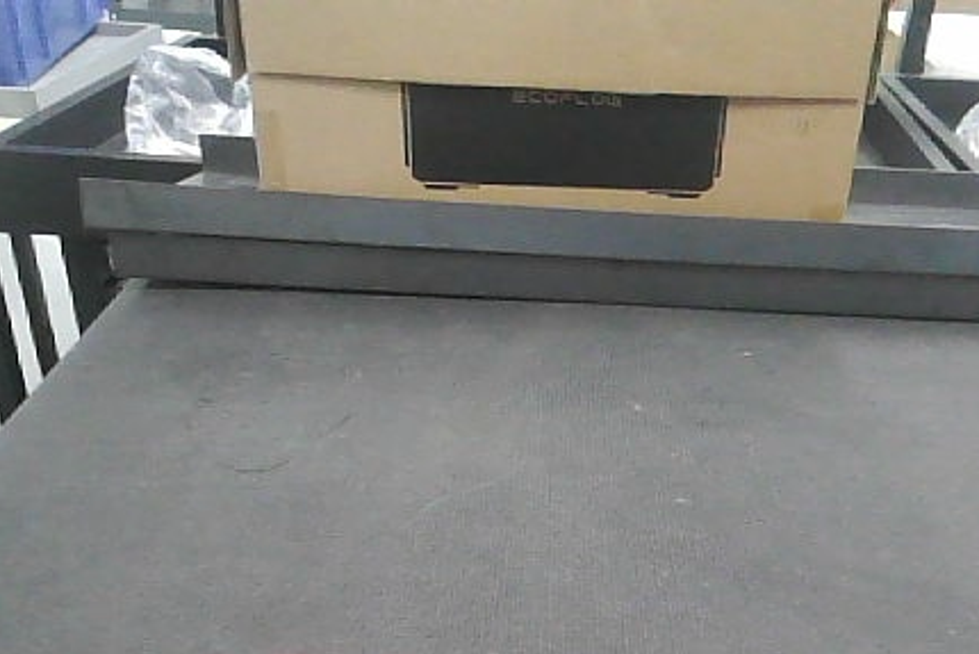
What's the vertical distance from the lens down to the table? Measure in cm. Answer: 35.0
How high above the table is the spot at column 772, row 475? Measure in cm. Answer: 0.0
